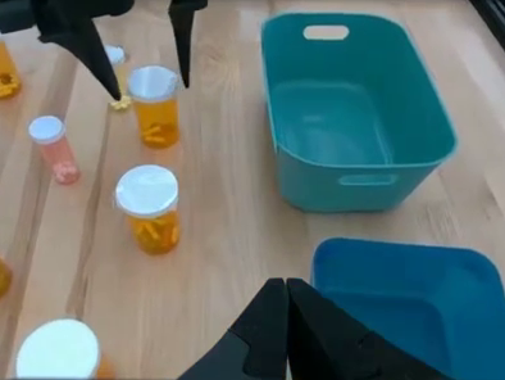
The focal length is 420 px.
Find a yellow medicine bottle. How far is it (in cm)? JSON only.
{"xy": [148, 184], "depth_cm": 30.1}
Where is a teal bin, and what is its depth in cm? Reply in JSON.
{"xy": [359, 120], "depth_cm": 44.2}
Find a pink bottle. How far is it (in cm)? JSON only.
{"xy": [45, 130], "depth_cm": 33.2}
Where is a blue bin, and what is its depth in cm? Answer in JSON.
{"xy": [422, 292], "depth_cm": 32.6}
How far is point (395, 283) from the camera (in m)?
0.321
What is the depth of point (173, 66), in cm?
48.2
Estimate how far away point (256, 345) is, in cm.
6.8
